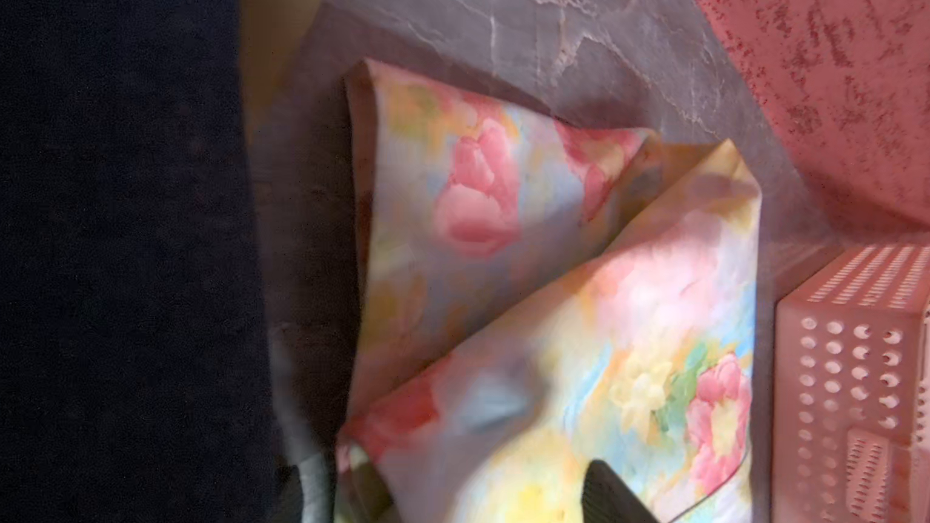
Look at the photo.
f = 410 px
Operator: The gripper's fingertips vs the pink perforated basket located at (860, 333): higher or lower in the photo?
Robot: Lower.
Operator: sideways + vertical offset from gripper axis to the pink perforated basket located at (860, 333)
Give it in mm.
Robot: 307 millimetres right / 96 millimetres down.
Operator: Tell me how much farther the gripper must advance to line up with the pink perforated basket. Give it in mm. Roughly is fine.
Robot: 179 millimetres.
